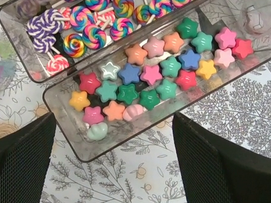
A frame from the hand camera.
Q1. With point <201, 131> as zero, what's the depth of point <247, 86>?
A1. 18.6 centimeters.

Q2. With point <264, 14> as zero, what's the depth of point <201, 81>?
A2. 4.1 centimeters.

Q3. Tell me how far into the scene point <165, 2> sits, measured from the camera.
A3. 27.0 centimeters.

Q4. What's the range from the camera to point <57, 89>?
A4. 27.8 centimeters.

